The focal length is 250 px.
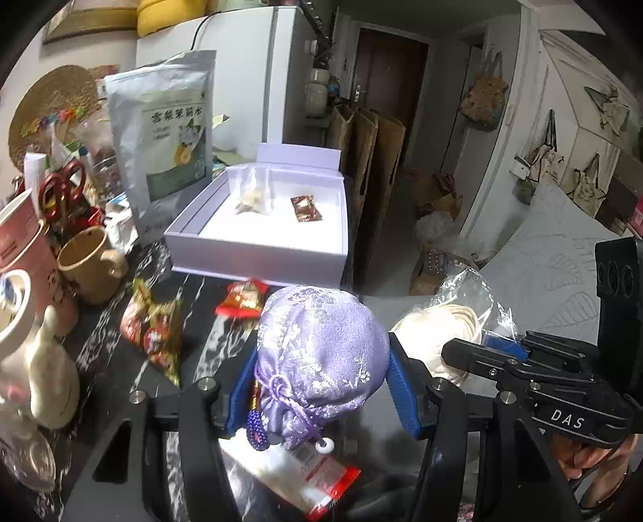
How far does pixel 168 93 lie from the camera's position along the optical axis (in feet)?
0.73

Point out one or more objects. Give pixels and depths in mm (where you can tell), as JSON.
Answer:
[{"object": "lilac brocade drawstring pouch", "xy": [322, 345], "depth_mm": 89}, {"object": "tall silver-green pouch", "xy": [169, 141], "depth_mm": 265}, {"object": "open white box", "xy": [257, 245], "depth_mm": 254}, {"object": "red-and-white packet", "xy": [306, 478], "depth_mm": 138}, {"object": "brown sachet", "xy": [308, 209], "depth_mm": 407}, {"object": "small clear packet", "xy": [253, 193]}]

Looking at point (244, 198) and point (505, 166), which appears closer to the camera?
point (244, 198)

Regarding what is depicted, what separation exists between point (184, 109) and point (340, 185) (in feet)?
0.96

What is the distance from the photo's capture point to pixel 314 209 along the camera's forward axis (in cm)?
40.7

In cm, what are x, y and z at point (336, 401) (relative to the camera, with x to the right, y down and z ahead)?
(0.6, 4.7, 8.0)

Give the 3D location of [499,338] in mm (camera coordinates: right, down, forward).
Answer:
(125, 47, 135)

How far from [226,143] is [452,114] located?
2.51 metres

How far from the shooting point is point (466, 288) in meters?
0.16

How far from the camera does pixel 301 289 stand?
11.3 centimetres

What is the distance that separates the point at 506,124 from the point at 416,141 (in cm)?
217.9

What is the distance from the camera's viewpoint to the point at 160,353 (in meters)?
0.18

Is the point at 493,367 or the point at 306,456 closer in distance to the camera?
the point at 493,367

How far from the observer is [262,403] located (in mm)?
79

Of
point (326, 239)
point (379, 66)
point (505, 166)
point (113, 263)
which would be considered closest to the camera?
point (113, 263)

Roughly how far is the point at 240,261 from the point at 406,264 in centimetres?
140.2

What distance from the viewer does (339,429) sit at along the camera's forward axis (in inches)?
7.16

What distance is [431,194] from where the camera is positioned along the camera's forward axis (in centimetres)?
168.0
